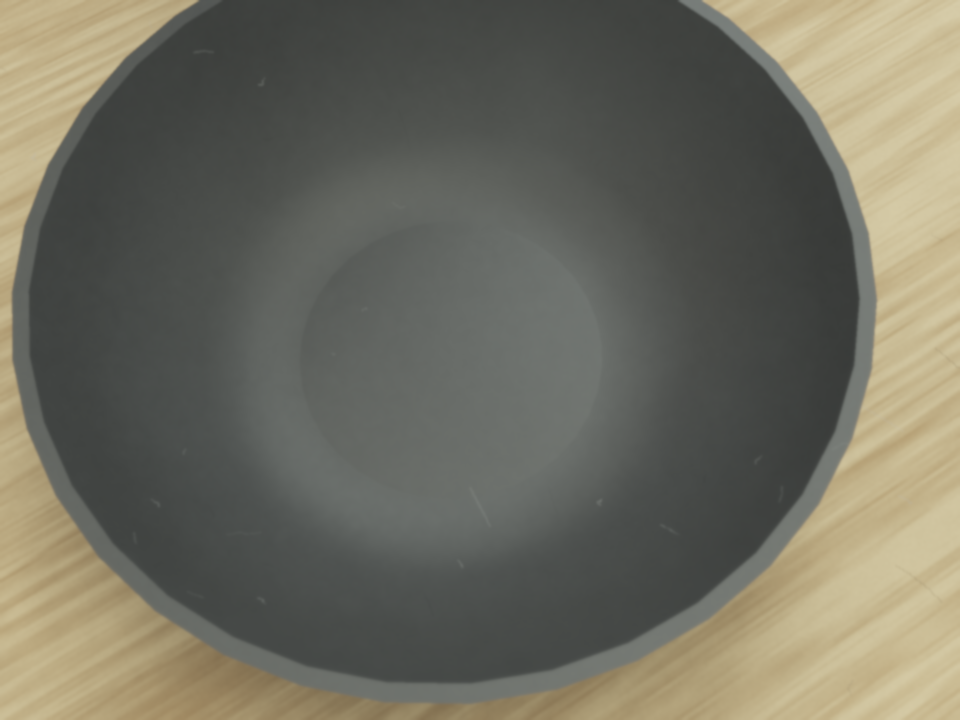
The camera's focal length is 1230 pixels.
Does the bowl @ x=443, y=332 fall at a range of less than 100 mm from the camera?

no

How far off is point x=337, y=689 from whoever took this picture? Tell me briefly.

The range from the camera to point x=337, y=689 is 188 mm.

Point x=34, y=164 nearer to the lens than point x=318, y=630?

no

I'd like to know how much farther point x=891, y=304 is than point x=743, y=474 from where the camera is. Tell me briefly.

The distance from the camera to point x=891, y=304 exceeds that to point x=743, y=474 by 41 mm.

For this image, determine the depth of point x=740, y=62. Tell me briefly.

Point x=740, y=62 sits 235 mm from the camera.

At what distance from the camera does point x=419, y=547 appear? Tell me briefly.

Point x=419, y=547 appears at a camera distance of 236 mm.

